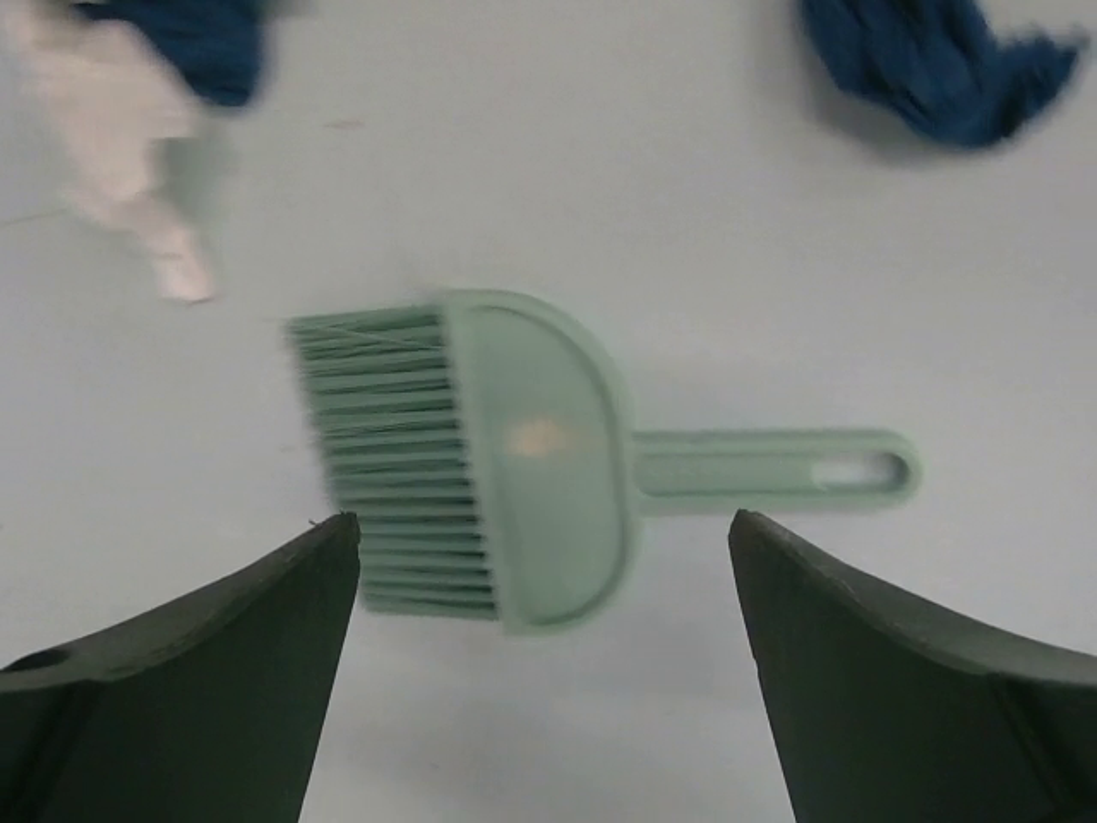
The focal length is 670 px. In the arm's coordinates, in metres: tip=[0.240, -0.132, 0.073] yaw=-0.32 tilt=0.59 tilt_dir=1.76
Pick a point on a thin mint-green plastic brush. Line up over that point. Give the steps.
Thin mint-green plastic brush: pixel (489, 463)
Going straight down, the gripper lands at: (613, 401)
Offset right in the picture ≈ -0.042 m
Offset up in the picture ≈ -0.026 m
Picture right, in the arm's axes = (cos(yaw), sin(yaw)) = (cos(-0.32), sin(-0.32)) = (0.949, -0.315)
Picture up, in the arm's axes = (-sin(yaw), cos(yaw)) = (0.315, 0.949)
Move = offset right × picture right + offset up × picture up = -0.042 × (0.949, -0.315) + (-0.026) × (0.315, 0.949) = (-0.048, -0.011) m
Goal = tip + move = (0.240, -0.132) + (-0.048, -0.011) = (0.192, -0.143) m
Distance to move = √((-0.048)² + (-0.011)²) = 0.049 m
Lined up before moving (within 0.02 m)? 0.049 ≥ 0.02, so no
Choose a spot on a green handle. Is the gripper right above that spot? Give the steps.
Green handle: pixel (707, 472)
Going straight down, the gripper lands at: (613, 401)
Offset right in the picture ≈ 0.030 m
Offset up in the picture ≈ -0.021 m
Picture right, in the arm's axes = (cos(yaw), sin(yaw)) = (cos(-0.32), sin(-0.32)) = (0.949, -0.315)
Picture up, in the arm's axes = (-sin(yaw), cos(yaw)) = (0.315, 0.949)
Move = offset right × picture right + offset up × picture up = 0.030 × (0.949, -0.315) + (-0.021) × (0.315, 0.949) = (0.022, -0.029) m
Goal = tip + move = (0.240, -0.132) + (0.022, -0.029) = (0.262, -0.161) m
Distance to move = √(0.022² + (-0.029)²) = 0.036 m
Lined up (within 0.02 m)? 0.036 ≥ 0.02, so no
